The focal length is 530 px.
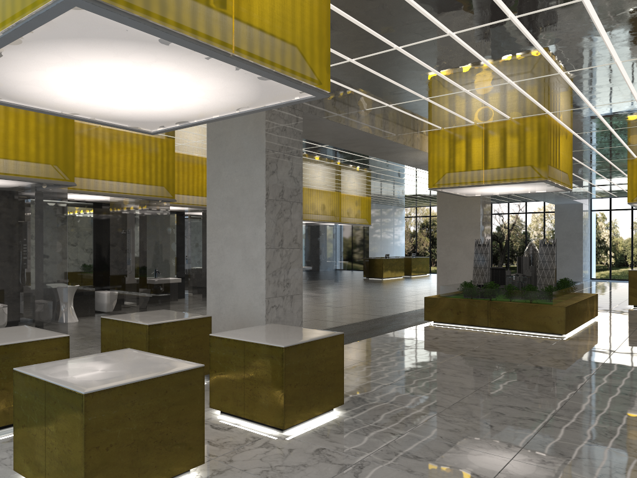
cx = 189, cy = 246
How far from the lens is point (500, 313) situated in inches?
593

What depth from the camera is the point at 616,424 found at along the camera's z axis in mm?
7249

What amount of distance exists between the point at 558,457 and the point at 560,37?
6782 mm

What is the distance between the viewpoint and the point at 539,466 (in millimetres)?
5854

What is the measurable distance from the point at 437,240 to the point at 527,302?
22.9 ft

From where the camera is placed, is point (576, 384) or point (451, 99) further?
point (451, 99)

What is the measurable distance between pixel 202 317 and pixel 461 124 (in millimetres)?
10647

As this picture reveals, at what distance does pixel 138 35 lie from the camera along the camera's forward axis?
4.37m

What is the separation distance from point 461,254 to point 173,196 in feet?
39.3

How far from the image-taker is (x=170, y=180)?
17.3 m

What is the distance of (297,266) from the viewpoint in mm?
11514

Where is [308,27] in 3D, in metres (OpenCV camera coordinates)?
(1.30, -2.38, 5.74)

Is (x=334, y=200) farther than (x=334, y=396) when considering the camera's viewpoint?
Yes

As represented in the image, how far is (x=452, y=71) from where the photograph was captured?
10.6m

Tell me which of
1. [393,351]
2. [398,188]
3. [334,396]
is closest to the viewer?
[334,396]

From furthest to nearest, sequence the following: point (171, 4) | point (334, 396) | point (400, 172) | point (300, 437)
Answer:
point (400, 172) > point (334, 396) > point (300, 437) > point (171, 4)

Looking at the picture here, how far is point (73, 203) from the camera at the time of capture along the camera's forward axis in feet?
57.0

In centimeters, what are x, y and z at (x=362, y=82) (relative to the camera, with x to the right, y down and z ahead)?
(370, -350, 1129)

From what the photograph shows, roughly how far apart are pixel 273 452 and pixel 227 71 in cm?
429

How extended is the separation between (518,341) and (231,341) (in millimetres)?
10040

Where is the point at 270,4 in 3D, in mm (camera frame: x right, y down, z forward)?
(814, -2398, 5254)

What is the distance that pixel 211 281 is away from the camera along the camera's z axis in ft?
38.5

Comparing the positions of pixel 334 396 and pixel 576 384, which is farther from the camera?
pixel 576 384
